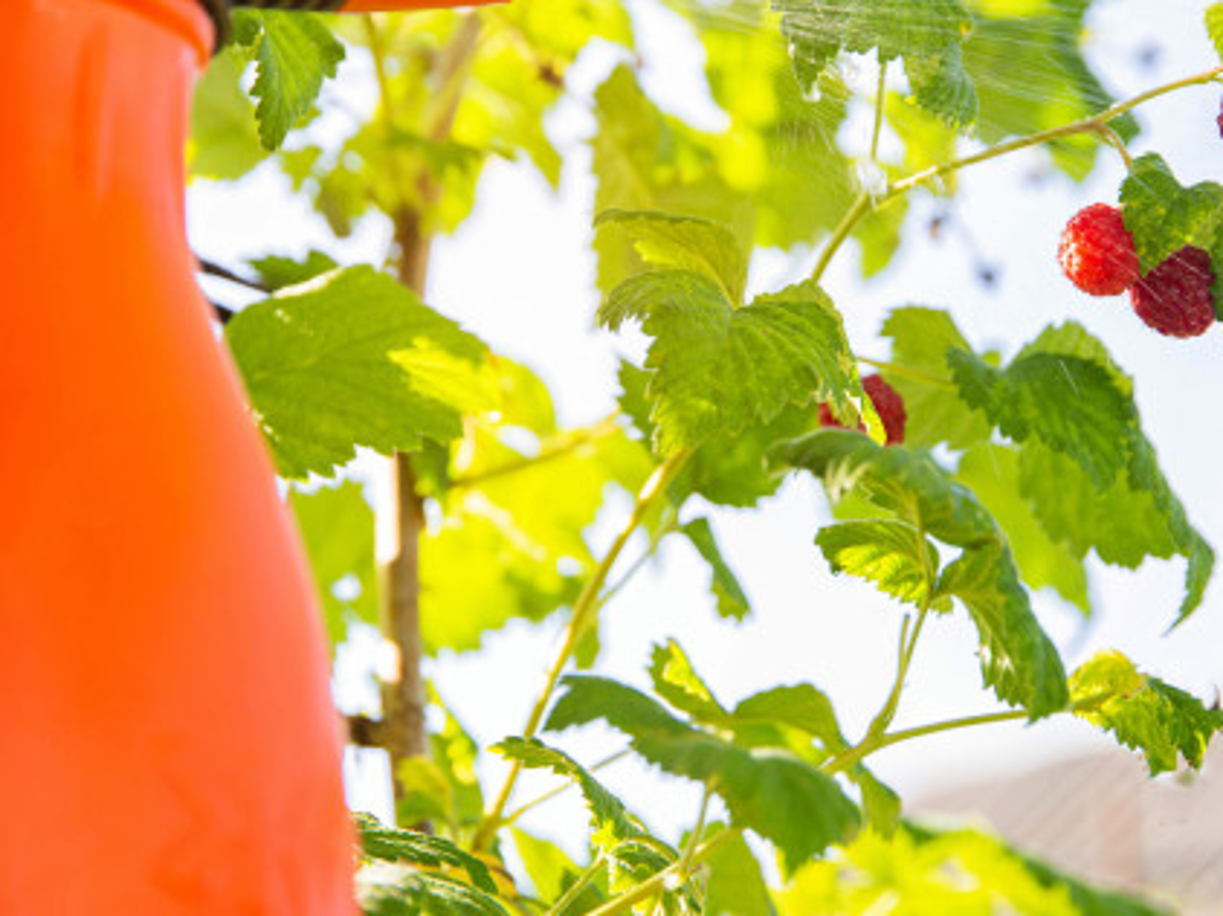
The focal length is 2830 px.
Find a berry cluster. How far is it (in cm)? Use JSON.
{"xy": [1123, 273], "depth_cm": 64.9}
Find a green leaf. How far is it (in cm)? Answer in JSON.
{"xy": [723, 766], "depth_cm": 53.2}
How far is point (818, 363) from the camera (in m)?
0.595
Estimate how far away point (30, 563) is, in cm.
41.3
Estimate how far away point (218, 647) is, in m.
0.420
